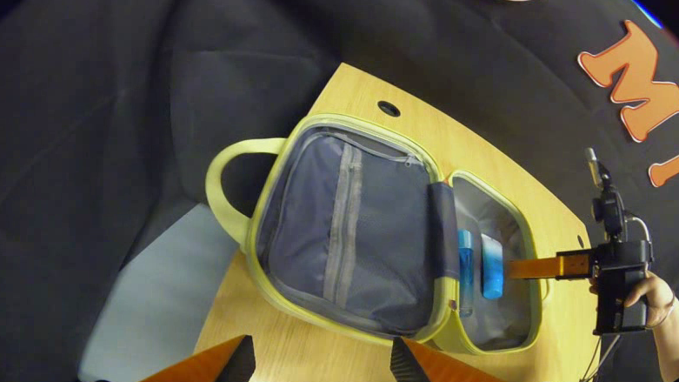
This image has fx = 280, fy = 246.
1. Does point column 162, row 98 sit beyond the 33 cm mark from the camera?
yes
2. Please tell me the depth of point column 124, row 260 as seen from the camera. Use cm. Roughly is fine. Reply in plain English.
The estimated depth of point column 124, row 260 from the camera is 73 cm.
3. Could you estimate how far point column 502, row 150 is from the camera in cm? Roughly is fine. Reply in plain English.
From the viewpoint of this photo, point column 502, row 150 is 73 cm away.
